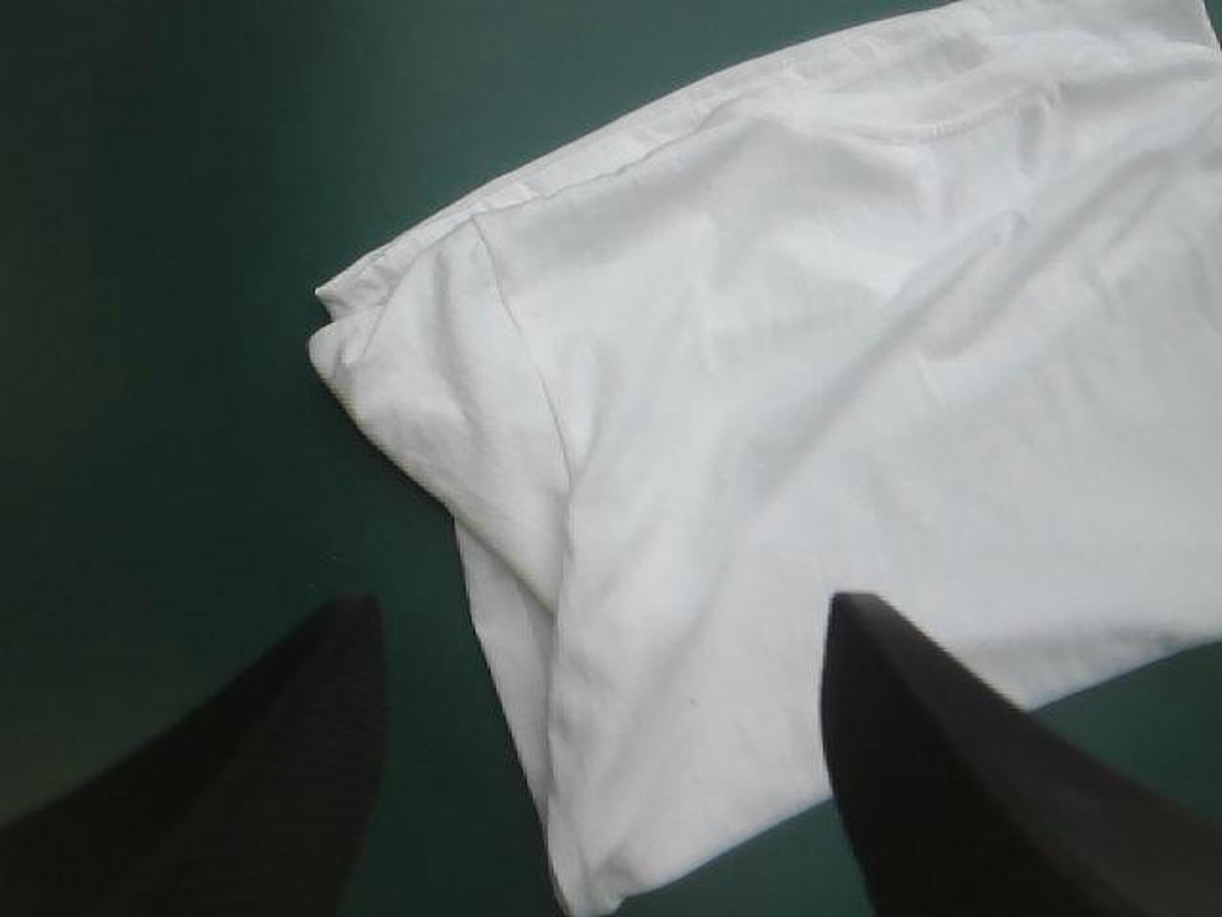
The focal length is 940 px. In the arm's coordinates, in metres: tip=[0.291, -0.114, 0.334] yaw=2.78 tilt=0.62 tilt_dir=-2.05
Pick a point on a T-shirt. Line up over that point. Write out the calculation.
T-shirt: at (860, 316)
Going straight down, the gripper lands at: (559, 658)
Error right in the picture ≈ 0.131 m
Error up in the picture ≈ 0.138 m
Picture right, in the arm's axes = (cos(yaw), sin(yaw)) = (cos(2.78), sin(2.78)) = (-0.935, 0.354)
Picture up, in the arm's axes = (-sin(yaw), cos(yaw)) = (-0.354, -0.935)
Move = error right × picture right + error up × picture up = 0.131 × (-0.935, 0.354) + 0.138 × (-0.354, -0.935) = (-0.171, -0.083) m
Target = tip + move = (0.291, -0.114) + (-0.171, -0.083) = (0.120, -0.197) m
Length of the move = √((-0.171)² + (-0.083)²) = 0.190 m
Lined up before moving (within 0.02 m)? 0.190 ≥ 0.02, so no
